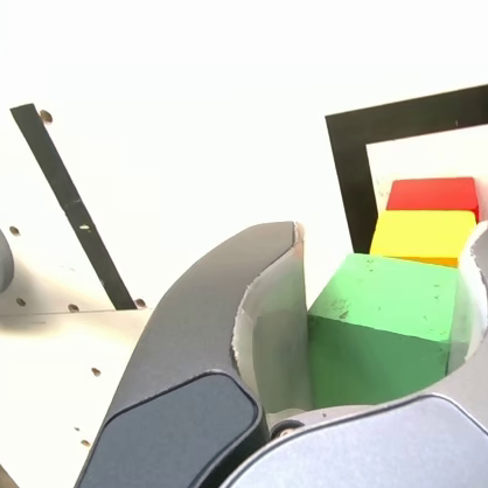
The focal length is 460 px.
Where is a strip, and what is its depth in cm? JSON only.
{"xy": [69, 203], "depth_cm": 30.1}
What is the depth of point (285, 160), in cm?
24.7
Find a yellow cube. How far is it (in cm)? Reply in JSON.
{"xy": [425, 236], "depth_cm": 18.2}
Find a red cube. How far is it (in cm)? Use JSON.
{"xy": [436, 195], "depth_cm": 21.4}
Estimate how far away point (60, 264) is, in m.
0.333
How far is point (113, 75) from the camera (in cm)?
24.7
